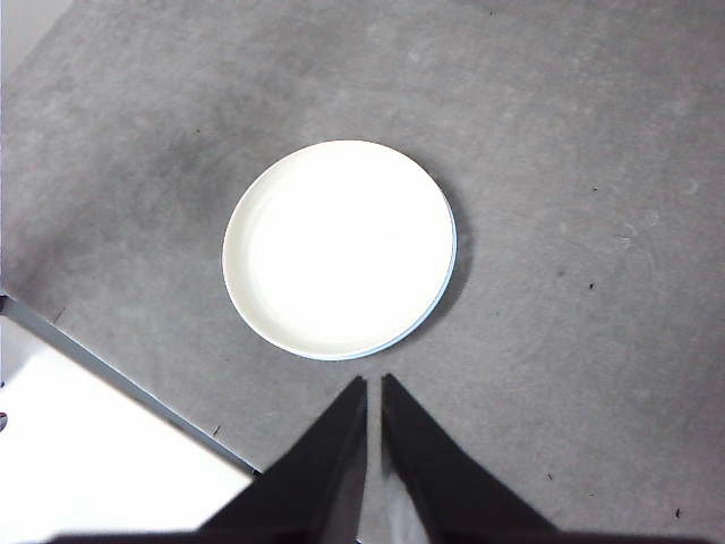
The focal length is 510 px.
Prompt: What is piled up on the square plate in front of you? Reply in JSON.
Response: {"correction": "The plate is round, not square, and nothing is piled on it; it looks empty."}

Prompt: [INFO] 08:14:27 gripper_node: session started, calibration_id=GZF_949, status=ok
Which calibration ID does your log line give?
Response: The calibration ID in the log line is GZF_949.

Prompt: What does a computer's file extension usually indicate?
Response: The file's type or format

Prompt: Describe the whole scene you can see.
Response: A round white plate with a raised rim rests on a mottled grey surface dotted with small dark specks. The dark fingers of your gripper reach in from the bottom edge, and a bright white area fills the lower left corner.

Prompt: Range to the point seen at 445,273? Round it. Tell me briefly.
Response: The point seen at 445,273 sits about 0.42m away.

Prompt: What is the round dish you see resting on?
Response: The round dish is resting on a grey, mottled surface.

